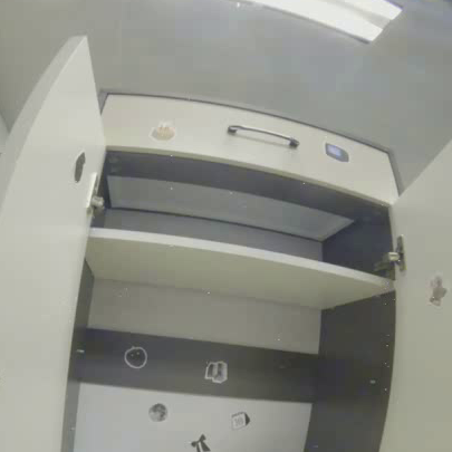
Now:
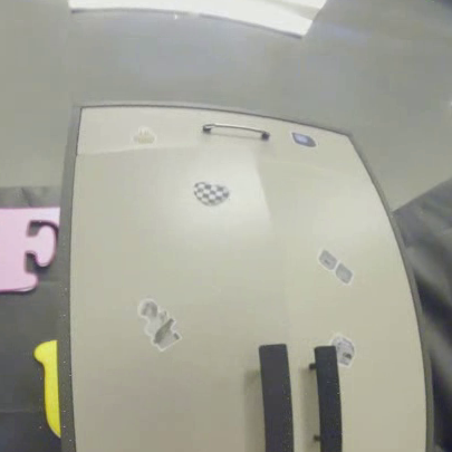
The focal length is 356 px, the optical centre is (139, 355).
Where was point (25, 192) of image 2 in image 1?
hidden
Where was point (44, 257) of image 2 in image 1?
hidden
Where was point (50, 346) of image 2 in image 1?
hidden
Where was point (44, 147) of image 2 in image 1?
hidden
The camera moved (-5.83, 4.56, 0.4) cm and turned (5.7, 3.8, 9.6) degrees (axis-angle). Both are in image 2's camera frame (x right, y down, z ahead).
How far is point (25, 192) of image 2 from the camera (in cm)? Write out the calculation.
In image 1: hidden, so can't triangulate
Depth ≈ 106.0 cm
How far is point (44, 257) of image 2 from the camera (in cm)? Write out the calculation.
In image 1: hidden, so can't triangulate
Depth ≈ 101.8 cm
